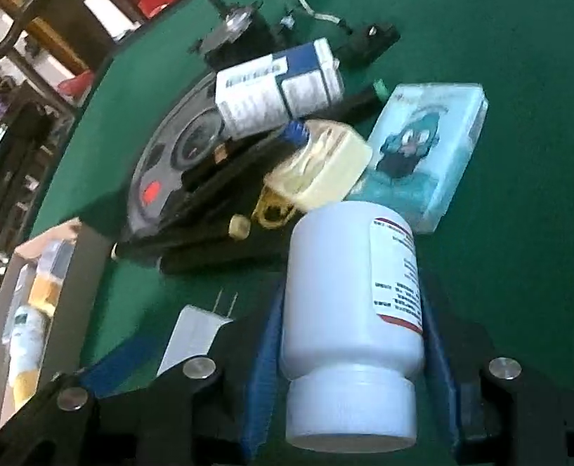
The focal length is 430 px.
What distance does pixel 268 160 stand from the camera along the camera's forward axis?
0.225 meters

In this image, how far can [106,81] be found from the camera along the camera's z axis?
0.685 m

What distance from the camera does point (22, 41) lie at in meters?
2.398

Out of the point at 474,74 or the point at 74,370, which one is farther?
the point at 74,370

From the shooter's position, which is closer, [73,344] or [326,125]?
[326,125]

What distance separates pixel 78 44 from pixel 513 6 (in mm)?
1039

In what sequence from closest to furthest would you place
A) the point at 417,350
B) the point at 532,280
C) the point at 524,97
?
the point at 417,350
the point at 532,280
the point at 524,97

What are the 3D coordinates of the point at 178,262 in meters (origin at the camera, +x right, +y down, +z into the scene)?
(-0.072, 0.020, 0.278)

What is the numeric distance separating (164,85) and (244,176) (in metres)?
0.307

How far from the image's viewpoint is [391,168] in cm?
19.5

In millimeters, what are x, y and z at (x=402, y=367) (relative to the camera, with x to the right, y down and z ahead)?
(26, 32, 93)

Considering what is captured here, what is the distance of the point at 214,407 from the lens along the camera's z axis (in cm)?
7.8

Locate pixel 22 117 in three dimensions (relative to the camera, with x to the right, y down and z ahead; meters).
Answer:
(-1.221, -0.471, 1.643)

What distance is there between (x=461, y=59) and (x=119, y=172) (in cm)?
36.0

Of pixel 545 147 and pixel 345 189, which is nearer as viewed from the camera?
pixel 545 147

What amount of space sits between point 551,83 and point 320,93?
0.134 m

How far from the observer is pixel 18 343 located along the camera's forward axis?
34.1cm

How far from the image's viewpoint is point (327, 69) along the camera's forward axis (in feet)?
0.797

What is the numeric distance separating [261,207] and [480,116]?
0.131 meters

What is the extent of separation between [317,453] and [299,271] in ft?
0.350

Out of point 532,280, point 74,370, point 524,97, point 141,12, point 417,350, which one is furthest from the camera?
point 141,12

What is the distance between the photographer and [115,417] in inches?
3.02

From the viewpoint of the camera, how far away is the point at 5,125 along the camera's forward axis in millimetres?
1648
